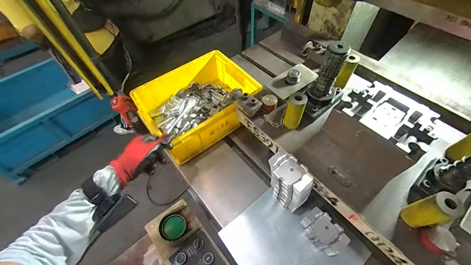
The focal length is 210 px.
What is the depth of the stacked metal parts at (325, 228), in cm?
48.1
